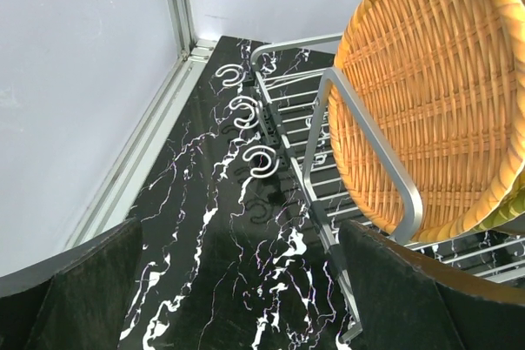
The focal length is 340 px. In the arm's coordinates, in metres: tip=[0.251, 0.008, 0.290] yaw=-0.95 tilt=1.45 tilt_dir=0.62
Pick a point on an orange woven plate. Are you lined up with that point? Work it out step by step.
Orange woven plate: at (438, 96)
Where the gripper would land, going straight down: (248, 340)
Gap right in the image ~ 0.119 m
Gap up in the image ~ 0.094 m
Image right, in the arm's axes = (cos(yaw), sin(yaw)) = (cos(-0.95), sin(-0.95)) = (0.582, -0.813)
Image up, in the arm's axes = (-sin(yaw), cos(yaw)) = (0.813, 0.582)
Move = gap right * image right + gap up * image up = 0.119 * (0.582, -0.813) + 0.094 * (0.813, 0.582) = (0.146, -0.042) m
New position = tip + move = (0.251, 0.008) + (0.146, -0.042) = (0.397, -0.034) m
Distance to move = sqrt(0.146**2 + (-0.042)**2) = 0.152 m
Lined up (within 0.02 m)? 0.152 >= 0.02, so no
